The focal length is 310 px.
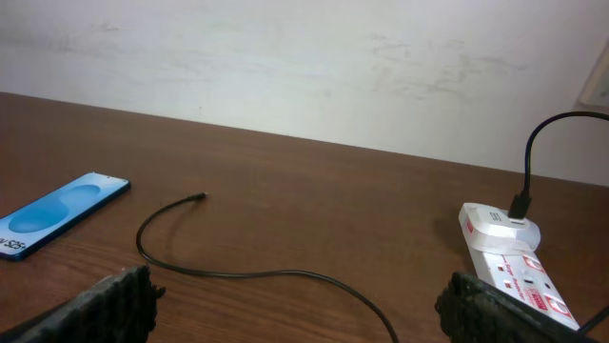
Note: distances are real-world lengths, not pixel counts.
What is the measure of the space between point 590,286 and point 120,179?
1.962 ft

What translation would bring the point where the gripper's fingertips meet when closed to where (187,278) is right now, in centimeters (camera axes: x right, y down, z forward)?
(-11.3, 7.2, 21.1)

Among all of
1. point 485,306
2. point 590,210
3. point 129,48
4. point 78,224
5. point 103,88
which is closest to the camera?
point 485,306

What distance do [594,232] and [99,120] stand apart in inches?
34.93

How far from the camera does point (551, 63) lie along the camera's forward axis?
1.635 ft

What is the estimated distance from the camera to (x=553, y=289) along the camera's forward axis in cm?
29.9

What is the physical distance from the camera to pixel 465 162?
0.598 meters

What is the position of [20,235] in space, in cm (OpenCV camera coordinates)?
(-30.1, 7.0, 32.7)

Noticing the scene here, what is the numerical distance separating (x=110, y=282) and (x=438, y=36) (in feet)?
1.888

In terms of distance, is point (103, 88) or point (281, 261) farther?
point (103, 88)

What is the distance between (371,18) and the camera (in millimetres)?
522

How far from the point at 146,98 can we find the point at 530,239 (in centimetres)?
72.3

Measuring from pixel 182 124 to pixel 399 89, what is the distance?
44.6 centimetres

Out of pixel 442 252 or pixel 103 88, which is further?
pixel 103 88

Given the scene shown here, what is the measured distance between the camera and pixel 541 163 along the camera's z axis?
0.570m

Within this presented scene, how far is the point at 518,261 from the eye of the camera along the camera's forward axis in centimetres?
32.6

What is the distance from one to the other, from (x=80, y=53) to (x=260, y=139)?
1.445 feet

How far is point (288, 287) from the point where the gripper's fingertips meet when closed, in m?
0.228

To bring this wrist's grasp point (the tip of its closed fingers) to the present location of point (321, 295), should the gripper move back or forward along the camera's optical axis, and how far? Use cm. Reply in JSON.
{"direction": "forward", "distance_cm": 20.6}

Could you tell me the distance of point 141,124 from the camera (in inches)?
25.40

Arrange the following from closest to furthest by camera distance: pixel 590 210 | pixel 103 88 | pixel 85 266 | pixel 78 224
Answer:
1. pixel 85 266
2. pixel 78 224
3. pixel 590 210
4. pixel 103 88

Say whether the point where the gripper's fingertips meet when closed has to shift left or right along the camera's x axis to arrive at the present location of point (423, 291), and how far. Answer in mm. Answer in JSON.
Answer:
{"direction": "right", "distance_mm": 126}

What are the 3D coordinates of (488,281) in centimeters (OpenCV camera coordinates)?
(19.1, 11.3, 31.4)

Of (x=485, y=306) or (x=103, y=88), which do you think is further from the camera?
(x=103, y=88)

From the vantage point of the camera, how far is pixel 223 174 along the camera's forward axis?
49.0 centimetres

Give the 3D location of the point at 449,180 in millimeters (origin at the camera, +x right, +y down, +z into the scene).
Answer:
(257, 17, 535)

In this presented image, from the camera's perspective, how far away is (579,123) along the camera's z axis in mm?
529
